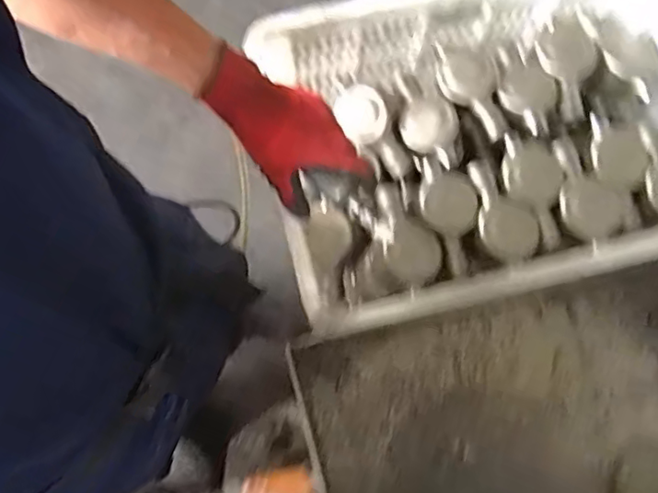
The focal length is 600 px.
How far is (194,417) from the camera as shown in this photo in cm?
145.7

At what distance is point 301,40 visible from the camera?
2.494 feet

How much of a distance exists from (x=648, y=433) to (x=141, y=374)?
64.3cm

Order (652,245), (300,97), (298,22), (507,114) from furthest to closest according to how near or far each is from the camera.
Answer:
(507,114) > (298,22) > (652,245) > (300,97)

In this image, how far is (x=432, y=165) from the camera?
78.6 cm

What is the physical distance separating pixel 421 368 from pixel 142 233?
1.423 feet

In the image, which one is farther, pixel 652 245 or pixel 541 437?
pixel 541 437

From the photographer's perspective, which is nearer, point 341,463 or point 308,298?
point 308,298

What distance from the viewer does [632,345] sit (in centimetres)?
79.2

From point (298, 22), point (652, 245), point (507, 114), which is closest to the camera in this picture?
point (652, 245)

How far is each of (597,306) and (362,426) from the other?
349 mm

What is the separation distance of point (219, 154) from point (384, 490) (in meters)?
1.010

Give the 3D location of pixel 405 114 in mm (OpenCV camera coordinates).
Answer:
(104, -181, 814)

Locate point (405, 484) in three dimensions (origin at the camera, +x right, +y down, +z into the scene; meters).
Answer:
(0.091, 0.283, 0.708)

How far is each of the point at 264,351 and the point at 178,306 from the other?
1010mm

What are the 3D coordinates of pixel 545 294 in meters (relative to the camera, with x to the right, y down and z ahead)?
(0.279, 0.062, 0.767)

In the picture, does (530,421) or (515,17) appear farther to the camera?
(515,17)

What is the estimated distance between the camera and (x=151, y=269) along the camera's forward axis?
0.439m

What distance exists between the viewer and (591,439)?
2.459 feet

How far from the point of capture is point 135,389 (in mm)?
417

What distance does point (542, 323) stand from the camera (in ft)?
2.503

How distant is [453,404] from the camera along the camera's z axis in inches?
29.10

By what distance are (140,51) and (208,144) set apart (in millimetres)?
1057
